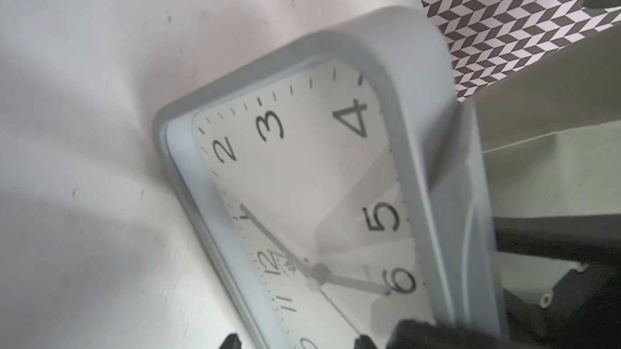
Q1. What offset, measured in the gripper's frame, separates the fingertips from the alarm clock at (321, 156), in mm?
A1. Right 14 mm / up 50 mm / forward 17 mm.

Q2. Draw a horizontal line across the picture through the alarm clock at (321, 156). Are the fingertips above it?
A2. No.

